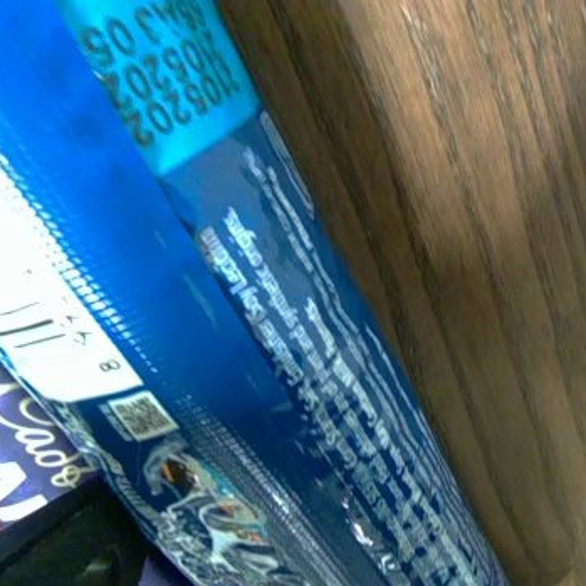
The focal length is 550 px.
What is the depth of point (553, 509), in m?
0.138
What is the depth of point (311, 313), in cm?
6.8
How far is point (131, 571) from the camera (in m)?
0.091
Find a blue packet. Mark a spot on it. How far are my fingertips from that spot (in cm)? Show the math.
Where the fingertips would meet: pixel (366, 496), depth ≈ 9.5 cm
Blue packet: pixel (138, 267), depth ≈ 5.5 cm
Ahead = object depth - fingertip depth = 5.5 - 9.5 = -4.0 cm
Right of the fingertips ≈ -2.3 cm
Down from the fingertips ≈ -3.7 cm
Distance = √(ahead² + right² + down²) = √((-4.0)² + (-2.3)² + (-3.7)²) = 5.9 cm
